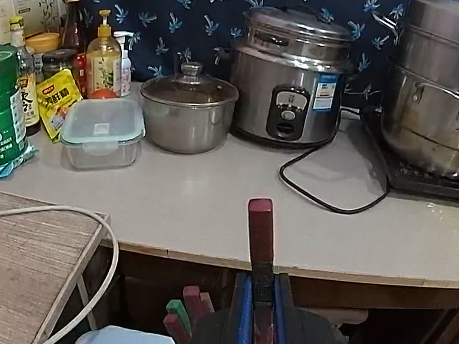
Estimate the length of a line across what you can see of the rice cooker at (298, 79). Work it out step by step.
Real size ≈ 22.1 cm
Edge pixels: (232, 71), (343, 85)
Size in the image = √((343 - 232)² + (85 - 71)²) = 112 px
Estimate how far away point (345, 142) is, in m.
0.835
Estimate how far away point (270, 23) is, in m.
0.628
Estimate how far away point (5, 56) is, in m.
0.452
